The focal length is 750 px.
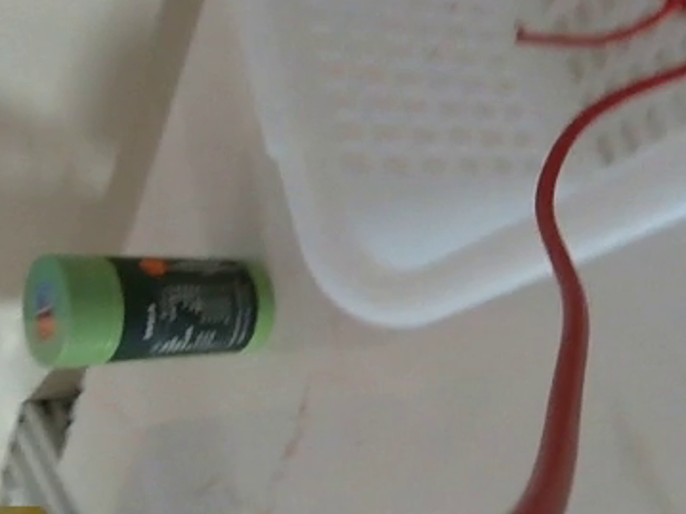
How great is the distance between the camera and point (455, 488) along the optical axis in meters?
0.298

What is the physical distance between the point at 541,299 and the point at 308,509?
0.166 m

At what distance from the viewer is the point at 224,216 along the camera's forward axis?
1.380 ft

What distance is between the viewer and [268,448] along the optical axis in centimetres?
38.6

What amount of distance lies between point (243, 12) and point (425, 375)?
0.528 feet

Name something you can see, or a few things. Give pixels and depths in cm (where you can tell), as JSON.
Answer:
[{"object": "red strand", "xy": [572, 320]}, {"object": "small green-and-black cylinder", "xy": [148, 308], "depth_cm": 33.6}]

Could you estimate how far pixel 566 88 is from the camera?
0.854ft

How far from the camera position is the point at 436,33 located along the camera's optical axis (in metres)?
0.253

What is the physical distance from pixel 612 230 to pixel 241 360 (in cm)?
28.9

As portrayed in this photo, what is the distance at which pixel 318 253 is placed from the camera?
0.203 metres

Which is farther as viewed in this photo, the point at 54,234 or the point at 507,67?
the point at 54,234

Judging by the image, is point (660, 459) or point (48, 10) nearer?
point (660, 459)

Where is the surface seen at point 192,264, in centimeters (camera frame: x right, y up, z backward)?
(-7.2, -0.4, -36.6)

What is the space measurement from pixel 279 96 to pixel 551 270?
0.100 metres

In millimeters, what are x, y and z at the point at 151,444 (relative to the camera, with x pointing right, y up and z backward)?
(-119, -117, -472)

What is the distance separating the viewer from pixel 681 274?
23.4 cm

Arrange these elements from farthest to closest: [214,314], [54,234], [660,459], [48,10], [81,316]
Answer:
1. [54,234]
2. [48,10]
3. [214,314]
4. [81,316]
5. [660,459]

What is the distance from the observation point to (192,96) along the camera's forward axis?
1.474ft
